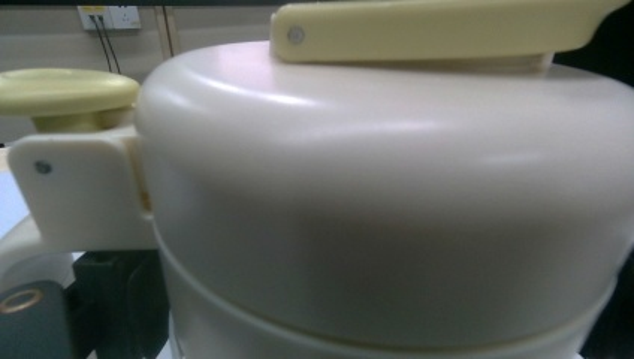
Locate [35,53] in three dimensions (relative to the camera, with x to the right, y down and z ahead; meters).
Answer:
(-0.888, -0.399, 1.014)

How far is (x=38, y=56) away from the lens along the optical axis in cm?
102.1

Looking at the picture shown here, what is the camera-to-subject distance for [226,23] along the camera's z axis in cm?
130.3

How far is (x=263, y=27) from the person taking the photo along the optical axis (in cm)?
138.6

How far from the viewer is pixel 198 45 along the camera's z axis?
4.234ft

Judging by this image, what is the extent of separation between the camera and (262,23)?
137.3 cm

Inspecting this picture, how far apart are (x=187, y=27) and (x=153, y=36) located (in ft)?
0.44

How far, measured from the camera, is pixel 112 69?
115.2cm

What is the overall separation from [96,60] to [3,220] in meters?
1.14

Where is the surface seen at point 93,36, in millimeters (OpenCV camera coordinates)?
(-747, -478, 1074)

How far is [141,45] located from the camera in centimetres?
117.1

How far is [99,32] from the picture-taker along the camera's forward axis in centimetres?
107.1

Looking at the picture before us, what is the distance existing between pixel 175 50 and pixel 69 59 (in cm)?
34.5

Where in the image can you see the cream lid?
[374,186]
